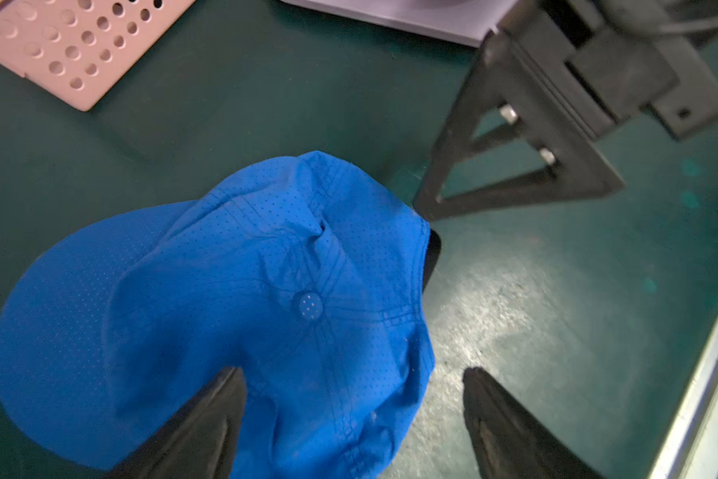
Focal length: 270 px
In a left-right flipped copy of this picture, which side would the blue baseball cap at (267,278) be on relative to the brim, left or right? Left.
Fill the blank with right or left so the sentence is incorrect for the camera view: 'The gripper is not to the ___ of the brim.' Right.
